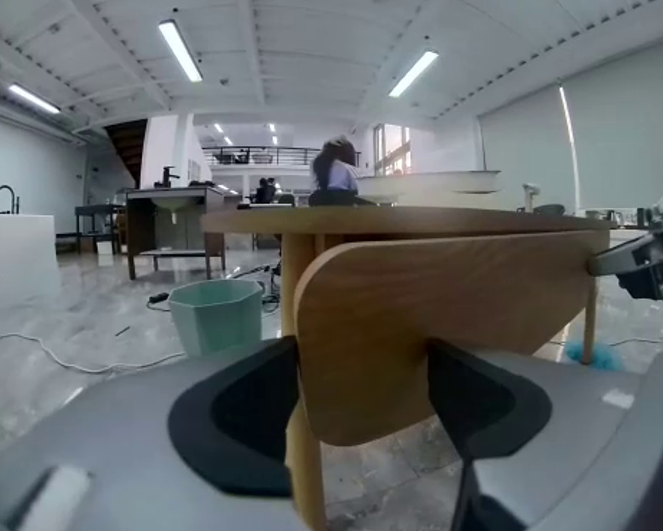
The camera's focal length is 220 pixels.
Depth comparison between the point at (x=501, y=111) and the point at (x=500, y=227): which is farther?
The point at (x=501, y=111)

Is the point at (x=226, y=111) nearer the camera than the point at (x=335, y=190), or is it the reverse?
The point at (x=335, y=190)

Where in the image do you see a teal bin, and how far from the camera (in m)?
(x=214, y=313), 0.43 meters

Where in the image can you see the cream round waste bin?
I can't find the cream round waste bin in this picture.

